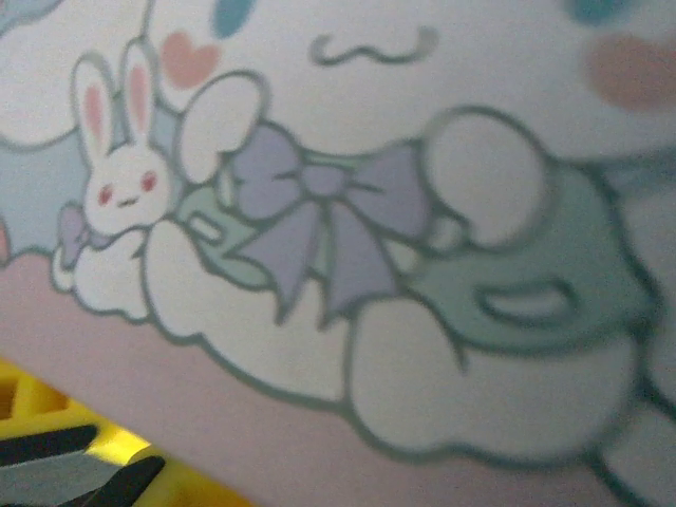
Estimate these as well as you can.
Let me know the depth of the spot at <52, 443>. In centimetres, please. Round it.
9 cm or so.
